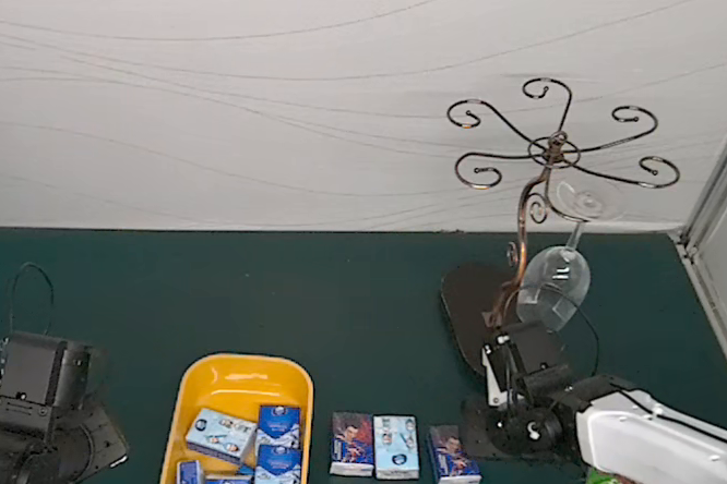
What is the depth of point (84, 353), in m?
0.627
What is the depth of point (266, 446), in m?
0.952
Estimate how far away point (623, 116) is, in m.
0.902
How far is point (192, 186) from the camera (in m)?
1.197
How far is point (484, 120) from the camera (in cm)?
91.2
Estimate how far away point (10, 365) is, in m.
0.598
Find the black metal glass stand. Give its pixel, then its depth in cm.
(479, 304), 111.5 cm
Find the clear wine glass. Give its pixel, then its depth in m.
(553, 289), 0.907 m
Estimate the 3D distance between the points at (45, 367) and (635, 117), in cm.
70.0
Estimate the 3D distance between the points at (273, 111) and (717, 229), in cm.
70.8
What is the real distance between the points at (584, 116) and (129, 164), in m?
0.621
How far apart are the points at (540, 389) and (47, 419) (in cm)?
44.8
